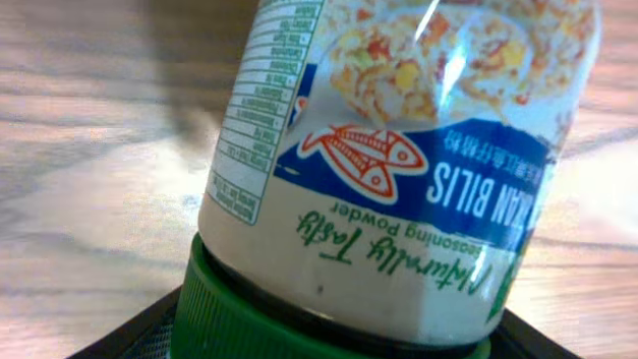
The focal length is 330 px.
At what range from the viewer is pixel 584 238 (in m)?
0.183

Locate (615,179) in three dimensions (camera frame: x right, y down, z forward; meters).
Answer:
(0.152, 0.000, 0.166)

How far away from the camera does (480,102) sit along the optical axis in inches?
2.16

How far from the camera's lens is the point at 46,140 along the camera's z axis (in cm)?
11.8

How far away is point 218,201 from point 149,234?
9.3cm

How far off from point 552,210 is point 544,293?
2.58 inches

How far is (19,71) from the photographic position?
0.107 metres

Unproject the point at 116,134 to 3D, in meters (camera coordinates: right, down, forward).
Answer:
(-0.074, -0.016, 0.121)

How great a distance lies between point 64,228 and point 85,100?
5.8cm

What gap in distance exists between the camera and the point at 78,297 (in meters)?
0.153

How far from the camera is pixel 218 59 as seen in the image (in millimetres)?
114

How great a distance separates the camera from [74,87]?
0.366 ft

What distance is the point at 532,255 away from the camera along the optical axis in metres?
0.184

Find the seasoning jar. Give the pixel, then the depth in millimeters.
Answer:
[401, 151], 54 millimeters

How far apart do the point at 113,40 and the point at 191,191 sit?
0.196 ft

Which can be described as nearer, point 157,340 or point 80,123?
point 157,340

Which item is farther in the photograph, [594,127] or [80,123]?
[594,127]

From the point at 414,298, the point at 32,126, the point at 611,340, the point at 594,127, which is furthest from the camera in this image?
the point at 611,340
